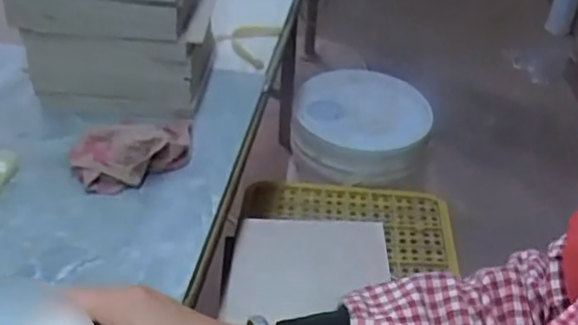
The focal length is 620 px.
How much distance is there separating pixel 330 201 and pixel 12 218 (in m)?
0.723

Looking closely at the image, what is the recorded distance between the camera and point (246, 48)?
2.913 ft

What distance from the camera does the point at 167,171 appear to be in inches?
25.72

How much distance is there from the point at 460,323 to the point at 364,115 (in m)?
1.029

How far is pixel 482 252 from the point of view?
1574 millimetres

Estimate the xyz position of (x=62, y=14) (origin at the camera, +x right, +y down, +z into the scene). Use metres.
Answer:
(-0.230, -0.152, 0.669)

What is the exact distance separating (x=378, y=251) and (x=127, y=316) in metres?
0.477

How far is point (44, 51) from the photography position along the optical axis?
0.698m

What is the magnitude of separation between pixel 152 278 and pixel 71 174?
16.9 centimetres

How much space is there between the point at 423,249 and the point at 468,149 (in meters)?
0.688

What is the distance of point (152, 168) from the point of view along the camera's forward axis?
645mm

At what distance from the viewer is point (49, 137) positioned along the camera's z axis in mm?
701

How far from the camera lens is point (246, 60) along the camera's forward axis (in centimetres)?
84.5

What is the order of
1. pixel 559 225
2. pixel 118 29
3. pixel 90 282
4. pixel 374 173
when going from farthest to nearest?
pixel 559 225, pixel 374 173, pixel 118 29, pixel 90 282

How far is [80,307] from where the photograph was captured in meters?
0.373

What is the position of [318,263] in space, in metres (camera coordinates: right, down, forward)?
(0.038, 0.126, 0.764)

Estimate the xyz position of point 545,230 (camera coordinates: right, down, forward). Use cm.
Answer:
(70.6, 18.6, 164.3)

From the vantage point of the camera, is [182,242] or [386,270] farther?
[386,270]

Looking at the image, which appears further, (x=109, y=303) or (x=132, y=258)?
(x=132, y=258)

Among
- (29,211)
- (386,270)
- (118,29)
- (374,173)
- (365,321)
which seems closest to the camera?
(365,321)

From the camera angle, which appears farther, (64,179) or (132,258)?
(64,179)

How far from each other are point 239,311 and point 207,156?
182 mm

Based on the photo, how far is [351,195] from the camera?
1248mm
